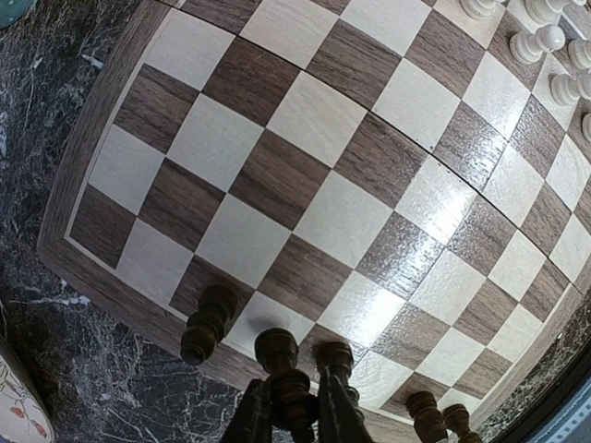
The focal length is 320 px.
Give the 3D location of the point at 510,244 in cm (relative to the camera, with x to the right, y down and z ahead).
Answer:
(10.7, 1.0, 12.6)

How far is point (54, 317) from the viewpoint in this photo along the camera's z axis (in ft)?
0.585

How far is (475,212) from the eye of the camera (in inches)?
4.87

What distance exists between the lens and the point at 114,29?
0.441ft

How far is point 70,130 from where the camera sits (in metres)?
0.148

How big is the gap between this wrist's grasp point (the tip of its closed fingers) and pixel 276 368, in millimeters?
16

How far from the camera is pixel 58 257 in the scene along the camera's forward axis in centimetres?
13.4

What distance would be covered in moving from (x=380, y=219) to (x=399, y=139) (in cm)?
3.3

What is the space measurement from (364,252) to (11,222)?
228 mm

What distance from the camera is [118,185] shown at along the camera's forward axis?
0.126 metres

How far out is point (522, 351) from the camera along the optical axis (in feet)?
0.457

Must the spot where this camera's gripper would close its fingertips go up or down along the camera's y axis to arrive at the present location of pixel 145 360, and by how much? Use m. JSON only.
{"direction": "down", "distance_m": 0.036}

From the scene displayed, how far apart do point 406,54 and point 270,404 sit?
135 mm

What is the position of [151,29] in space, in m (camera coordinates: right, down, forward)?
(-0.059, -0.083, 0.111)

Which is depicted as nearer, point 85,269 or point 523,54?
point 523,54

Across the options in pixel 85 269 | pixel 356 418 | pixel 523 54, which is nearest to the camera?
pixel 356 418

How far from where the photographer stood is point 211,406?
0.187 m

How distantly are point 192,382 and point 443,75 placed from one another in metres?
0.221

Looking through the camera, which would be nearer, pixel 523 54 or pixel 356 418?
pixel 356 418

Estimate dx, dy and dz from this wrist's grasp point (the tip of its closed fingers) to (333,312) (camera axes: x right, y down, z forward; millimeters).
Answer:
(18, -14, 43)

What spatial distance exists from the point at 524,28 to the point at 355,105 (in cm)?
10.2

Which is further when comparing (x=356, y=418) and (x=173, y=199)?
(x=173, y=199)

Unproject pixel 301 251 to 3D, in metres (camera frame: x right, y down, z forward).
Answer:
(0.006, 0.012, 0.130)

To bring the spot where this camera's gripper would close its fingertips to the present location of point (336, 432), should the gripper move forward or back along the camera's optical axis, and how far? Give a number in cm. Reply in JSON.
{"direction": "back", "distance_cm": 3.0}

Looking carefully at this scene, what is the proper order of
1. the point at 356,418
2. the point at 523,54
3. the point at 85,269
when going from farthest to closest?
the point at 85,269 → the point at 523,54 → the point at 356,418

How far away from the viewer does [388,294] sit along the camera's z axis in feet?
0.436

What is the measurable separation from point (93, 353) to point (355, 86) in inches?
9.04
